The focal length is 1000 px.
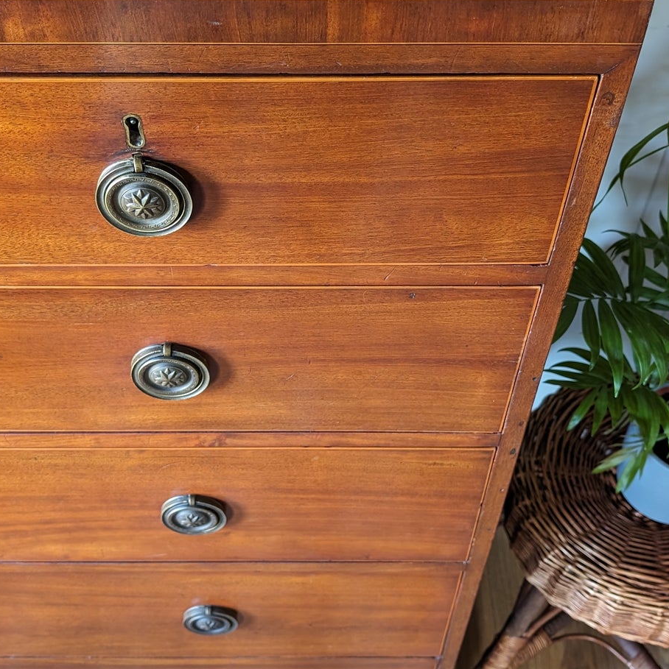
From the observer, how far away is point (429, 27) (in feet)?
1.75

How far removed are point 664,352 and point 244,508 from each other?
410 mm

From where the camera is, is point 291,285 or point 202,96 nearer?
point 202,96

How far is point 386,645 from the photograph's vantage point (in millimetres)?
1016

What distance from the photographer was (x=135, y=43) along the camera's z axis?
1.75ft

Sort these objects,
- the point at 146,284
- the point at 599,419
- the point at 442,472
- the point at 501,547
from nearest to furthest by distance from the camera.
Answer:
the point at 146,284
the point at 442,472
the point at 599,419
the point at 501,547

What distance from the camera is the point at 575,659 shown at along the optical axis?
1.37 meters

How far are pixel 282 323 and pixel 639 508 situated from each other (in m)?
0.61

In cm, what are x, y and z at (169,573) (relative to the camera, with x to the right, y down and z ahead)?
(-15, 22, 92)

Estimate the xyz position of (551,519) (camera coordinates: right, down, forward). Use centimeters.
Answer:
(23, 20, 109)

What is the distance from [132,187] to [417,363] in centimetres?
25

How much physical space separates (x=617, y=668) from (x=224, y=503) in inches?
30.3

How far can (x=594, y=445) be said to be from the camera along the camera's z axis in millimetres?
1181

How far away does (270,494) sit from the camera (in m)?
0.83

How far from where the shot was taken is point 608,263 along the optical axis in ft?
3.40

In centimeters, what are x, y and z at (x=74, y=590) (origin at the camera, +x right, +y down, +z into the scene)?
(-24, 24, 93)

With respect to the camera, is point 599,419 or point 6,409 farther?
point 599,419

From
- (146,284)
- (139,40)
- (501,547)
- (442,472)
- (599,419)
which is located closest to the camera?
(139,40)

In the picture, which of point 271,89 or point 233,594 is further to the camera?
point 233,594

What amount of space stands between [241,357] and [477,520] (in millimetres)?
278

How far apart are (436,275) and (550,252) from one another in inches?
3.0

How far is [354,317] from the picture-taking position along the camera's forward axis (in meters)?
0.69

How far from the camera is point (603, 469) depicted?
1.08 metres
